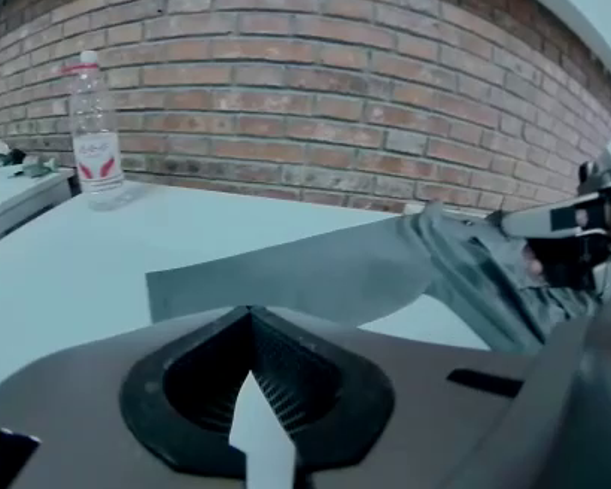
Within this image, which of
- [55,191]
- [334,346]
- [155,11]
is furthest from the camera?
[55,191]

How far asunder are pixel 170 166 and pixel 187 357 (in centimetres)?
58.5

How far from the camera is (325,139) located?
0.505 m

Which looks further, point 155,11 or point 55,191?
point 55,191

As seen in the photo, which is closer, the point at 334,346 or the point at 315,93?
the point at 334,346

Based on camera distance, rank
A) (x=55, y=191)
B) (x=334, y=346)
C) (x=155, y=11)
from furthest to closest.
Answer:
(x=55, y=191)
(x=155, y=11)
(x=334, y=346)

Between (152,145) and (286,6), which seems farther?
(152,145)

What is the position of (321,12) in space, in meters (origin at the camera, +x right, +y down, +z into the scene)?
(0.069, -0.491, 0.341)

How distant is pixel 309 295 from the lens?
27.9cm

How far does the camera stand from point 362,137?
513 mm

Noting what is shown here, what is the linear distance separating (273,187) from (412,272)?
0.373m

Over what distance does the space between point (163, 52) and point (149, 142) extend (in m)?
0.236

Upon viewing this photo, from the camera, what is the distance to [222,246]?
32.9 centimetres

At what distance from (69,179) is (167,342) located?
0.820m

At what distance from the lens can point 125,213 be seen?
34.0cm

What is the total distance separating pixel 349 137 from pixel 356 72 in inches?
6.07

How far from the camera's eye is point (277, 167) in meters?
0.532

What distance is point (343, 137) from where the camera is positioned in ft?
1.667

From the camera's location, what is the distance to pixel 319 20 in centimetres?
35.0

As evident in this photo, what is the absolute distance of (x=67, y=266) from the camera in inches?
8.21

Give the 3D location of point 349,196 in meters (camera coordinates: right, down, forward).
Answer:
(0.119, -0.125, 0.596)

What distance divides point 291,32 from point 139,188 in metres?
0.523

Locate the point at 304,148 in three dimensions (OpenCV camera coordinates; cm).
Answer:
(0.5, -22.9, 51.2)
